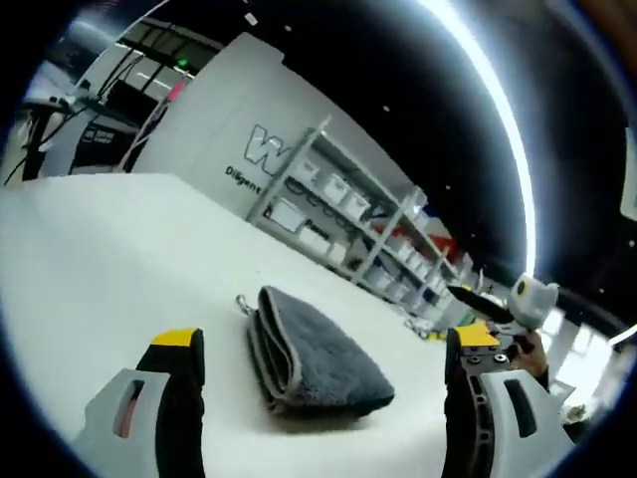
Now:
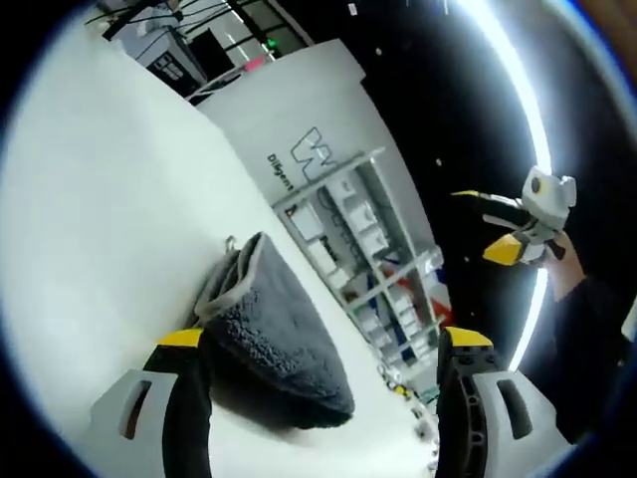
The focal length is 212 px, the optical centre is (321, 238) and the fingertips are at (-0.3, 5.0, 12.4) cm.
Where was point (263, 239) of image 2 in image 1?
[271, 295]
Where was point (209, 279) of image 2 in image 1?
[253, 350]
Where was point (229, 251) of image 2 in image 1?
[247, 311]
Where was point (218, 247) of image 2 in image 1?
[232, 308]
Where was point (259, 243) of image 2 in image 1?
[271, 302]
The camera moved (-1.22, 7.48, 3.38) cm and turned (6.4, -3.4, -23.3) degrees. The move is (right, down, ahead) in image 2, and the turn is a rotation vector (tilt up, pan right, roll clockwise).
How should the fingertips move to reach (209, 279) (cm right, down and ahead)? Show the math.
Same point in image 1: (253, 350)
Lens distortion: too large to triangulate
Depth ≈ 17.6 cm
Right of the camera ≈ -10.5 cm
Down from the camera ≈ 3.8 cm
Offset = (right, down, depth) − fingertips = (-10.5, 3.8, 17.6) − (-0.3, 5.0, 12.4) = (-10.2, -1.2, 5.2) cm
If I closed now, would that point be between the fingertips? no
